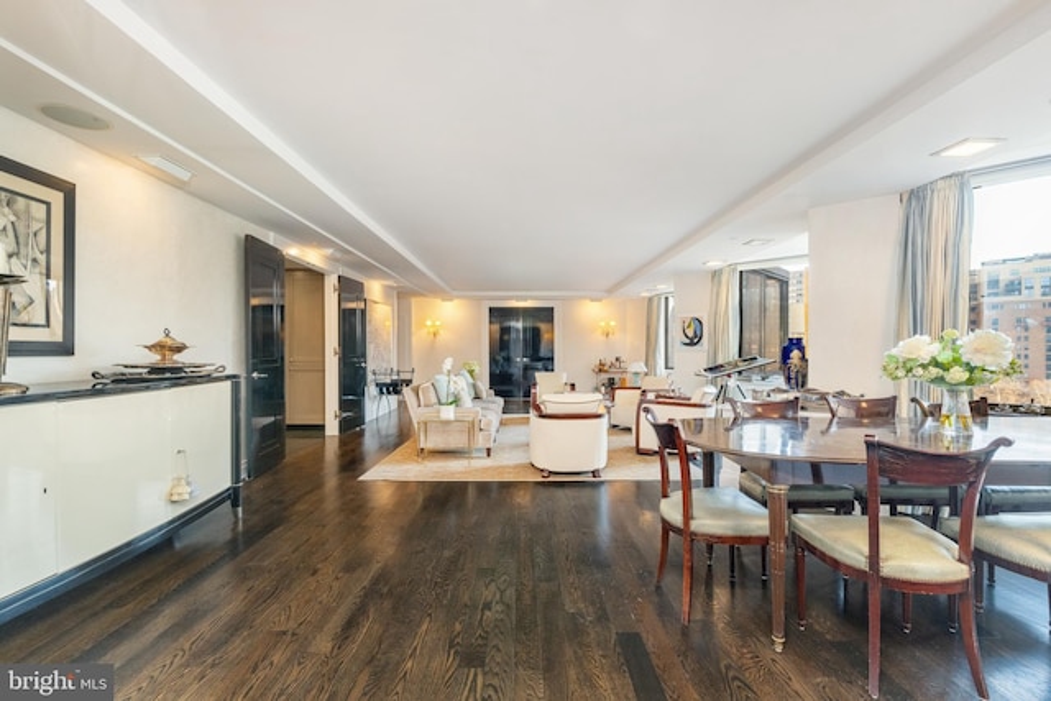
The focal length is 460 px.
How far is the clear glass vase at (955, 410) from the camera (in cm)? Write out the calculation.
Opposite edges: (955, 386), (955, 435)
Actual size ≈ 25.2 cm
Apparent size = 435 - 386 = 49 px
Distance from the camera = focal length · actual size / apparent size = 460 · 25.2 / 49 = 236.6 cm
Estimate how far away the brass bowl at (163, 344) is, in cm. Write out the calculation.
Opposite edges: (154, 362), (182, 341)
Actual size ≈ 25.2 cm
Apparent size = √((182 - 154)² + (362 - 341)²) = 35 px
Distance from the camera = focal length · actual size / apparent size = 460 · 25.2 / 35 = 331.2 cm
